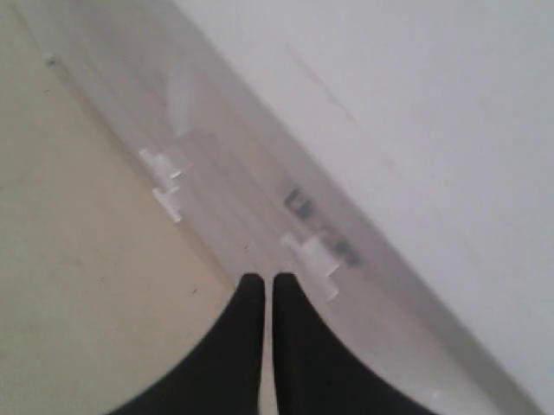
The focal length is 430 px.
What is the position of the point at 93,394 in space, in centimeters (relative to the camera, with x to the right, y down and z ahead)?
(-12.2, 13.7, 28.8)

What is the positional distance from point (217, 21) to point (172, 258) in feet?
0.781

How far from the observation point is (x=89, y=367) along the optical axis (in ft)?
0.964

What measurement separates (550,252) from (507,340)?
31 mm

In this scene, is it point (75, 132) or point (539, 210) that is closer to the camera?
point (539, 210)

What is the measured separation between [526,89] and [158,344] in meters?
0.275

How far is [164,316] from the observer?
12.42 inches

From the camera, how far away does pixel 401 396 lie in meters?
0.065

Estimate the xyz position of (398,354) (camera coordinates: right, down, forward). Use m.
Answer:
(0.053, 0.072, 0.187)

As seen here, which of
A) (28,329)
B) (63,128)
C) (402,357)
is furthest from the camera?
(63,128)

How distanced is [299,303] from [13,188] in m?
0.306

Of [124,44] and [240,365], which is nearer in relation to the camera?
[240,365]

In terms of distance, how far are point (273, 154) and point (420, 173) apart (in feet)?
0.142

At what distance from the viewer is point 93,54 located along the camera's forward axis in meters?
0.270

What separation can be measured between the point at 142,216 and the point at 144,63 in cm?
16.1

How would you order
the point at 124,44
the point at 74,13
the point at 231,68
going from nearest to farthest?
the point at 231,68
the point at 124,44
the point at 74,13

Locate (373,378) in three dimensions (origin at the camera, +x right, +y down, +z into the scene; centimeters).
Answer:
(1.6, 3.1, 7.0)

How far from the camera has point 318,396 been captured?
6.3 centimetres

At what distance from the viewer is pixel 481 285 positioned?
11.4 cm

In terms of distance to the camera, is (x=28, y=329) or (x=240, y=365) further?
(x=28, y=329)

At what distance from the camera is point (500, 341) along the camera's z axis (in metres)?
0.109

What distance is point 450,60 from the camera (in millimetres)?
145

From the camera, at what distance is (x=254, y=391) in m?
0.065
